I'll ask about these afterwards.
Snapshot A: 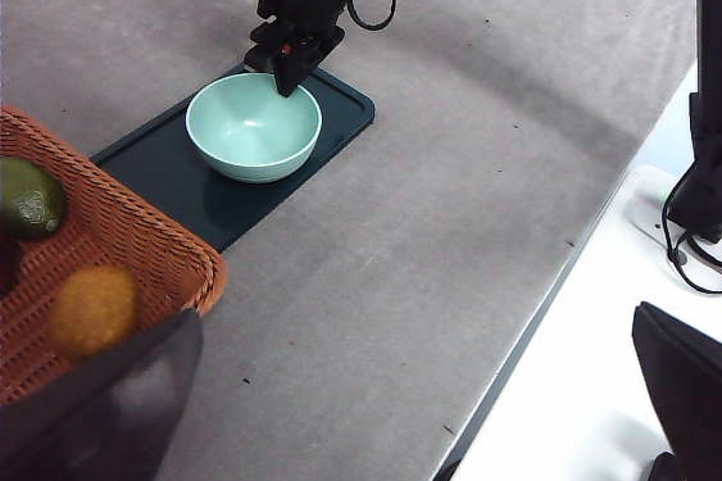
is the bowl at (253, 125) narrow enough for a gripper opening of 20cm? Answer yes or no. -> Yes.
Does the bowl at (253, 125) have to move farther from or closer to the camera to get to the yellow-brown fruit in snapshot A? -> Closer.
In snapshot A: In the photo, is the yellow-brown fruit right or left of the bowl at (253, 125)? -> Left.
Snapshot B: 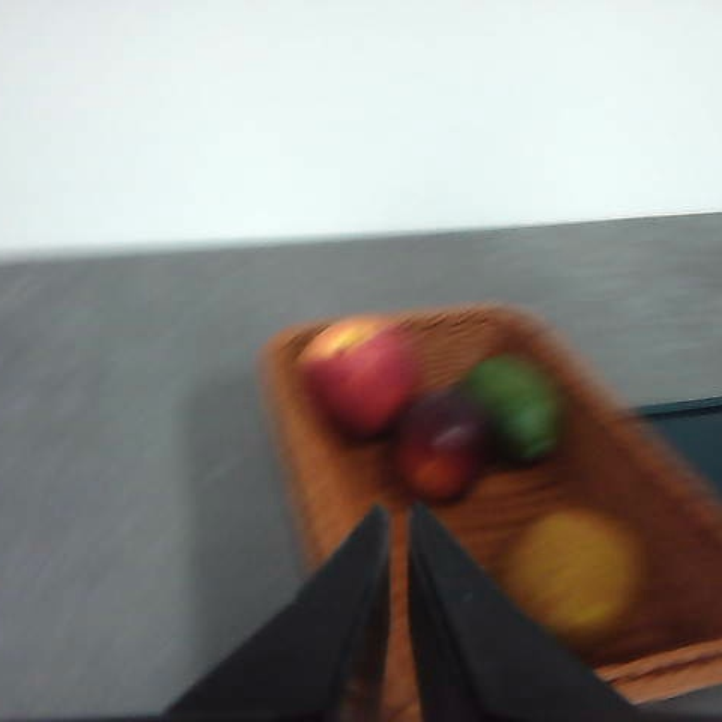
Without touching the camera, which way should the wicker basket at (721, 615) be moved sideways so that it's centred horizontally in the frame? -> Left.
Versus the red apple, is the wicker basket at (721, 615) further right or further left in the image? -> Right.
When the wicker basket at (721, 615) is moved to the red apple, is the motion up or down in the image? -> Up.
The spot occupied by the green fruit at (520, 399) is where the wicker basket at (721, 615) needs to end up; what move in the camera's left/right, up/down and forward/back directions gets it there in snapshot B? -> Left 7.3cm, up 9.3cm, forward 10.1cm.
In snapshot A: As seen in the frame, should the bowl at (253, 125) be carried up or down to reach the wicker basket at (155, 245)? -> Down.
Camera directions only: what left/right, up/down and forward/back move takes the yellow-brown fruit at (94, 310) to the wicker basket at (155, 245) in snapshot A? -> Right 2.1cm, up 4.1cm, forward 5.0cm.
